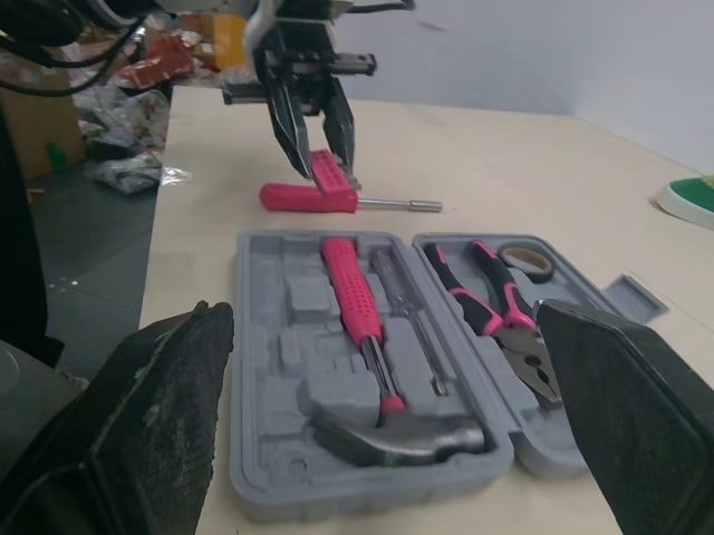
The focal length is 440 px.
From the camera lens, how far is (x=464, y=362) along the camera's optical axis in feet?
0.753

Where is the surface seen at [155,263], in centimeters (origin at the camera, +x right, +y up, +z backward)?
(-13.8, 0.3, -29.5)

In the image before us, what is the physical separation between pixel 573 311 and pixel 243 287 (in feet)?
0.679

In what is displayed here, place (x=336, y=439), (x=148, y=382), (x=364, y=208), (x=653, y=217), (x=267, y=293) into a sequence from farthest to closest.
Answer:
(x=653, y=217) → (x=364, y=208) → (x=267, y=293) → (x=336, y=439) → (x=148, y=382)

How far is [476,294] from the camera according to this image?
0.969 feet

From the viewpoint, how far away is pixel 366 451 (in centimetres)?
18.2

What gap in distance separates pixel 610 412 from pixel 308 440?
0.145 metres

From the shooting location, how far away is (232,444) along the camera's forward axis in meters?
0.177

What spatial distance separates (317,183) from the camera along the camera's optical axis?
0.273 m

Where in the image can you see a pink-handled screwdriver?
(307, 198)

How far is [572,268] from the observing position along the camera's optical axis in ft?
1.070

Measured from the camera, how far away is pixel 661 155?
736 millimetres

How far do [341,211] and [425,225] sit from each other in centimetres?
7.7

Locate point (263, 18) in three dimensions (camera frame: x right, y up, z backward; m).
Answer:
(-0.060, 0.158, -0.275)

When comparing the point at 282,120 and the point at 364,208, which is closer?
the point at 282,120

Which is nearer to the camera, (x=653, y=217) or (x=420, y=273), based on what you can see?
(x=420, y=273)

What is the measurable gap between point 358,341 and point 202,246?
15.0 cm

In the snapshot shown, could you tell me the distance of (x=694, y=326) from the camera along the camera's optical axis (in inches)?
12.72
